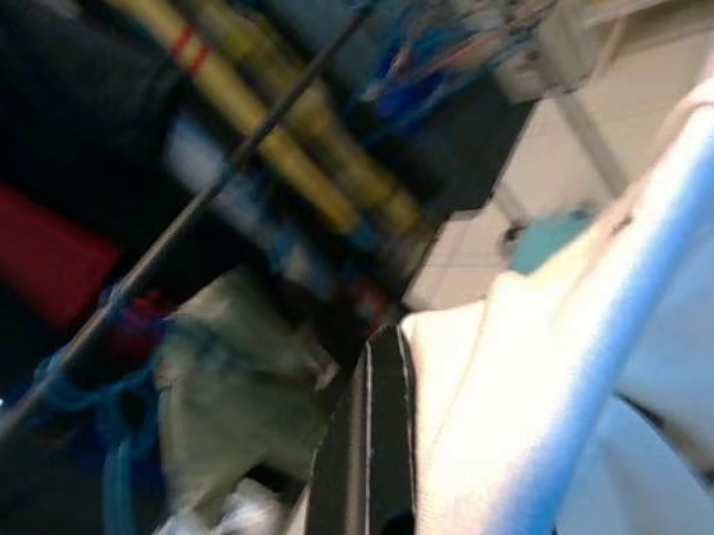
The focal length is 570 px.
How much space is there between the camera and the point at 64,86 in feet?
1.960

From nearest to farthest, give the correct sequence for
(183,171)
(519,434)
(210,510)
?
(519,434), (210,510), (183,171)

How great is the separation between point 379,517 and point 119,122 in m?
0.632

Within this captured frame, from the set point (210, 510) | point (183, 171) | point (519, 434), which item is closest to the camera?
point (519, 434)

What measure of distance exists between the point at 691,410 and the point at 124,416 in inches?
22.66

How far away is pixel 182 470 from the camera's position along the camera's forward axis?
0.516 metres

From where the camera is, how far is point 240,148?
2.057ft

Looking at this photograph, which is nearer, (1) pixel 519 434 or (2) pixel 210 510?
(1) pixel 519 434

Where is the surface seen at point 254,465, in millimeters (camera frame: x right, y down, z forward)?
(-106, 205, 586)

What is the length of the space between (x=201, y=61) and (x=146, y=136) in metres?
0.127

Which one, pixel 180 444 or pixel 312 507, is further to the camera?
pixel 180 444

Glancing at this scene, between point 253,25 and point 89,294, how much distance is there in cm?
39.2

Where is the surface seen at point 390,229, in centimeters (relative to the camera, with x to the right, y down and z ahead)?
(5.0, -5.7, 83.6)

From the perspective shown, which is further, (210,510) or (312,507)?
(210,510)

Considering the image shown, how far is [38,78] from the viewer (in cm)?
59.5

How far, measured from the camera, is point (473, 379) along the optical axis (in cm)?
7.4

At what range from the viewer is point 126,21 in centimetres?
64.9

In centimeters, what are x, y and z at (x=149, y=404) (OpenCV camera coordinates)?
(-21.9, 14.4, 59.6)

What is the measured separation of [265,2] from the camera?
29.82 inches

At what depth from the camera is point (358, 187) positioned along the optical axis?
0.805 meters

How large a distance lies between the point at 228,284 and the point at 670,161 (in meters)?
0.666

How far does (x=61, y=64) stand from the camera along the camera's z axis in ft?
1.937
